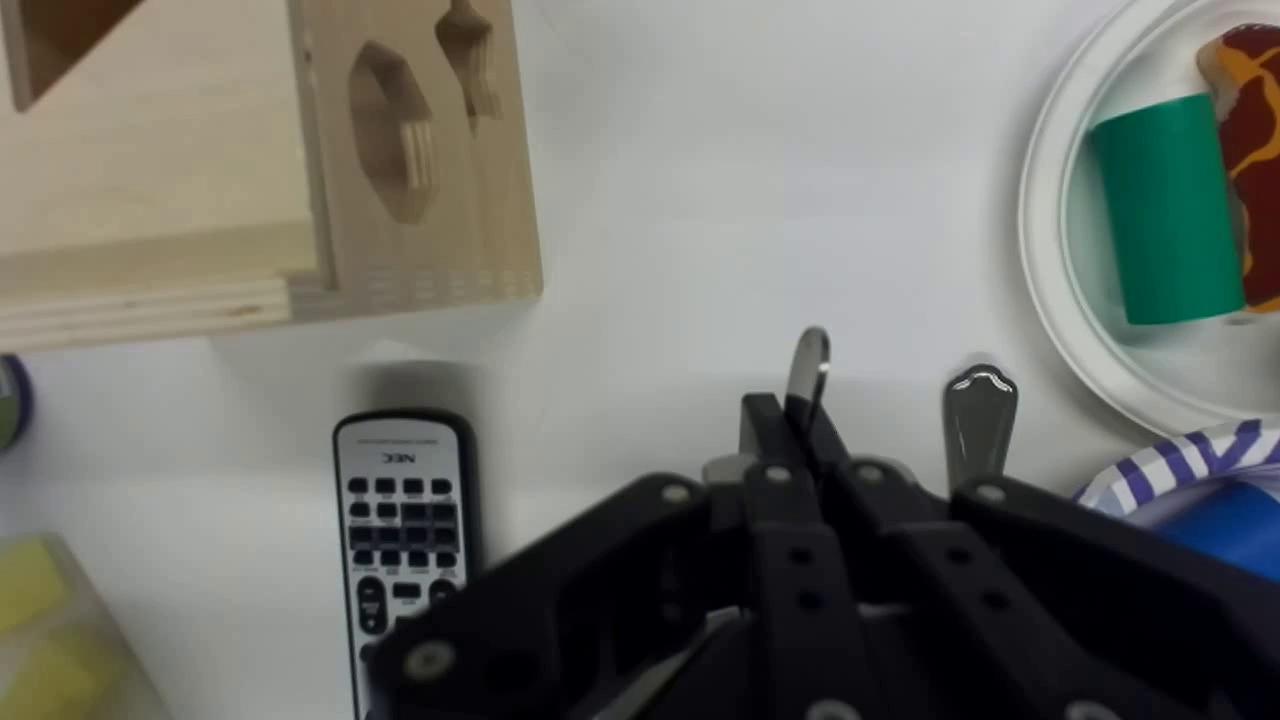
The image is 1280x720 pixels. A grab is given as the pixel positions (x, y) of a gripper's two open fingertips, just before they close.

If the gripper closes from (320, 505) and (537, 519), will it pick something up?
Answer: Yes

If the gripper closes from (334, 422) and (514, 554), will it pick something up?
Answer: Yes

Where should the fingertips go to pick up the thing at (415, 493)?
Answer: [[331, 500], [525, 513]]

